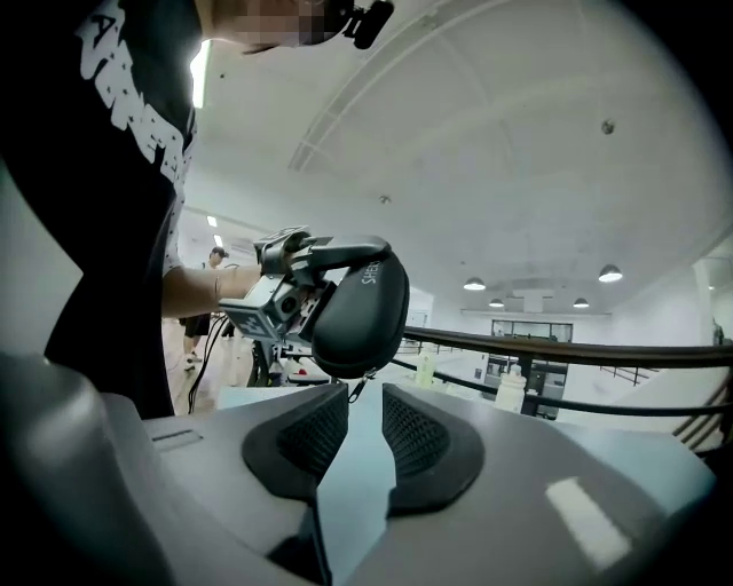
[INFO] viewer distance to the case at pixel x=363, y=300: 0.141 m
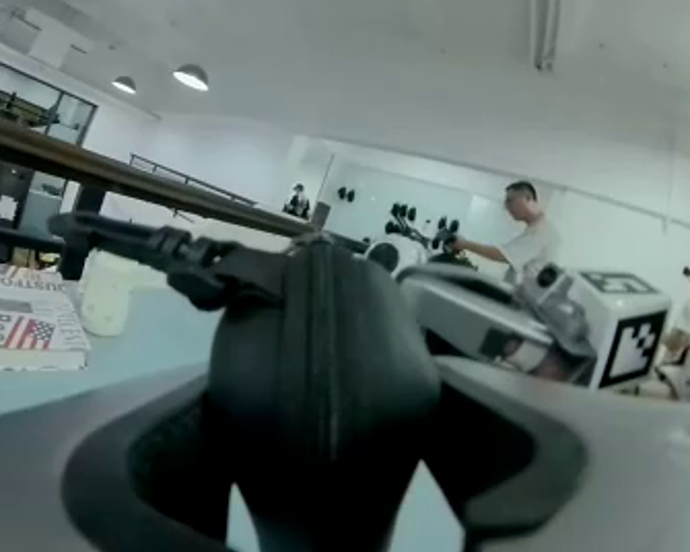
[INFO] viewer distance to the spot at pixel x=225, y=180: 5.030 m
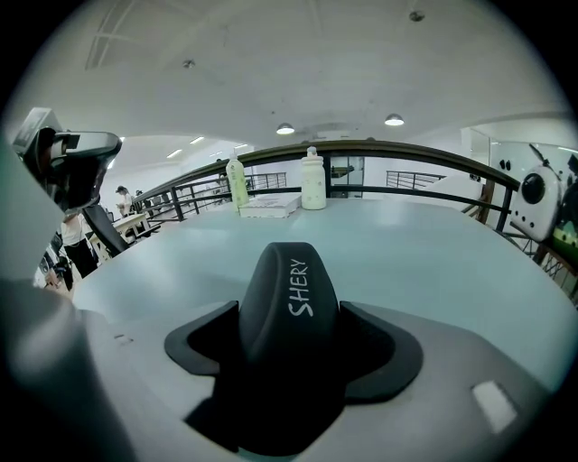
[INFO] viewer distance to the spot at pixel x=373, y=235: 0.256 m
